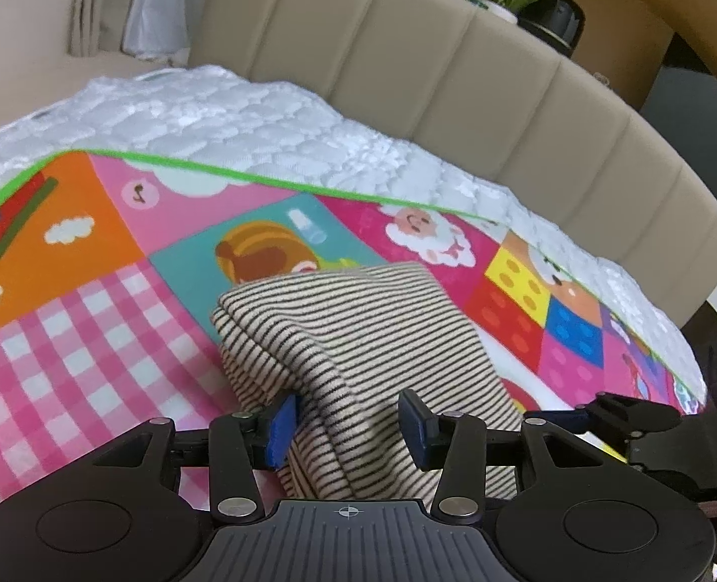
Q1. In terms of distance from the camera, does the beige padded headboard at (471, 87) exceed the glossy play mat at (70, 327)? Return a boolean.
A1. true

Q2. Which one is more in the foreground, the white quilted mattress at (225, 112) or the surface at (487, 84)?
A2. the white quilted mattress at (225, 112)

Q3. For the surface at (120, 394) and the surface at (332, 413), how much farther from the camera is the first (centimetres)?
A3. approximately 3.7 cm

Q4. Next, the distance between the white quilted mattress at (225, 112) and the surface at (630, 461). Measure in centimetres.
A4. approximately 62.5 cm

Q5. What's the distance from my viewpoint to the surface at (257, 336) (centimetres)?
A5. approximately 13.9 cm

